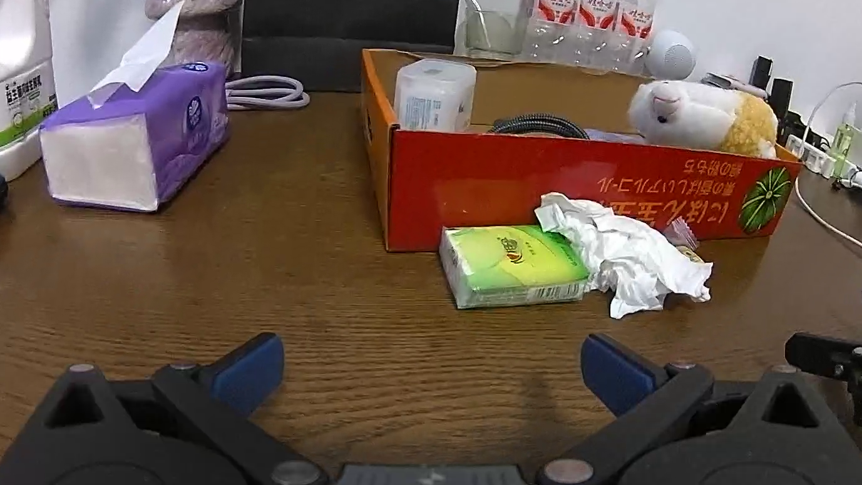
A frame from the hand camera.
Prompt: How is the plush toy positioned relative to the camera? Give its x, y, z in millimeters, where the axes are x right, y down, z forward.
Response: [170, -76, 295]

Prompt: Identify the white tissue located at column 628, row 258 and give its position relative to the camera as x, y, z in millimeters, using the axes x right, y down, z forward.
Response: [101, 19, 227]

